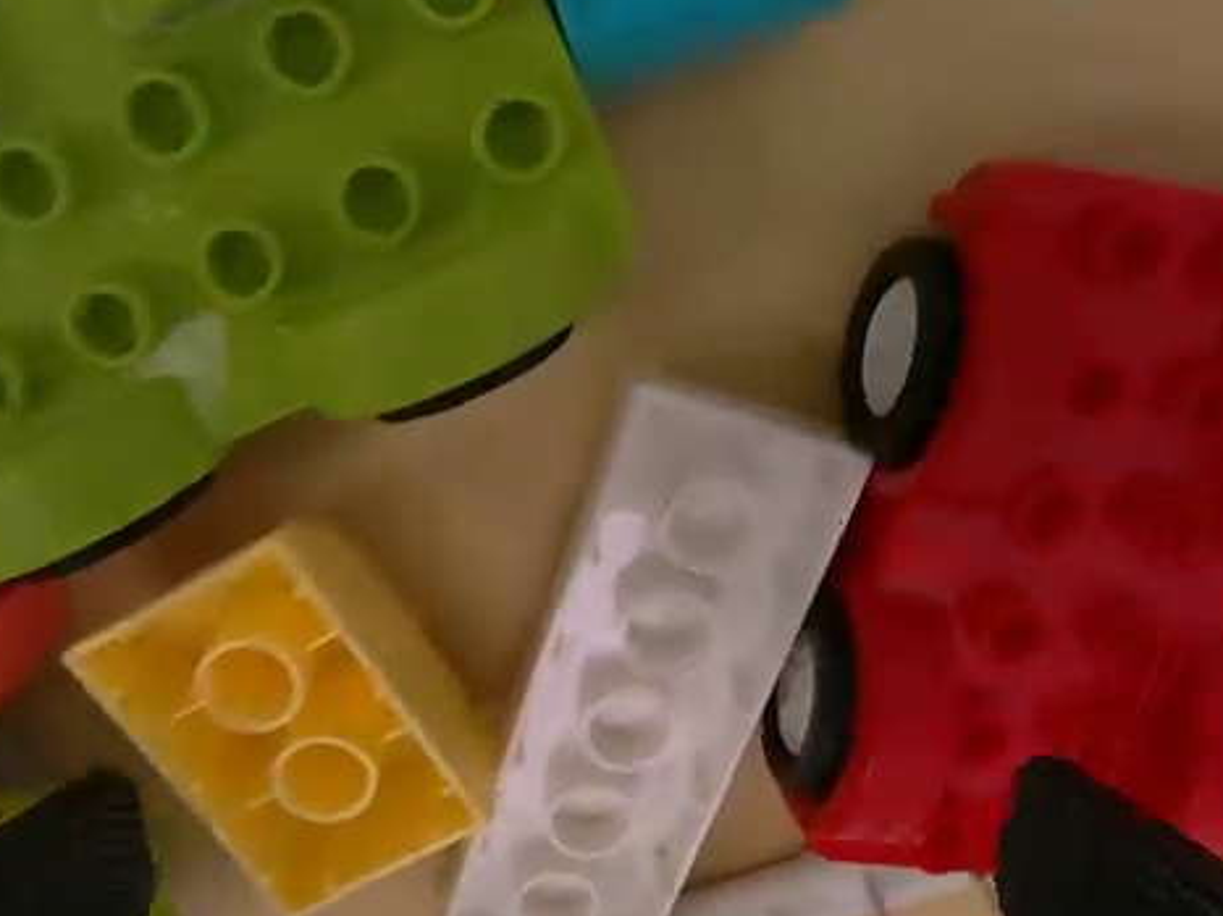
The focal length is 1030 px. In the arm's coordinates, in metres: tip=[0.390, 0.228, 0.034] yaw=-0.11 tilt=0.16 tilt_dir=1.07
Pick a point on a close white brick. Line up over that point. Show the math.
Close white brick: pixel (646, 688)
Spot straight below the gripper: (554, 607)
Offset right in the picture ≈ 0.012 m
Offset up in the picture ≈ -0.013 m
Picture right, in the arm's axes = (cos(yaw), sin(yaw)) = (cos(-0.11), sin(-0.11)) = (0.994, -0.110)
Picture up, in the arm's axes = (-sin(yaw), cos(yaw)) = (0.110, 0.994)
Move = offset right · picture right + offset up · picture up = 0.012 · (0.994, -0.110) + (-0.013) · (0.110, 0.994) = (0.010, -0.014) m
Goal = tip + move = (0.390, 0.228) + (0.010, -0.014) = (0.400, 0.214) m
Length of the move = √(0.010² + (-0.014)²) = 0.017 m
Lined up before moving (within 0.02 m)? 0.017 < 0.02, so yes
